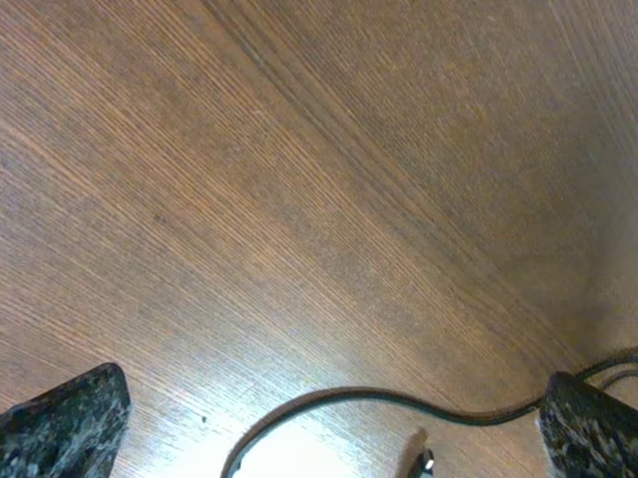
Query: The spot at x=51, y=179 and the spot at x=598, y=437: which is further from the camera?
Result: The spot at x=51, y=179.
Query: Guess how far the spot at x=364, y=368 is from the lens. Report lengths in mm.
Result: 305 mm.
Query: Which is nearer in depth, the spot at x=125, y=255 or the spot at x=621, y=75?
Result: The spot at x=125, y=255.
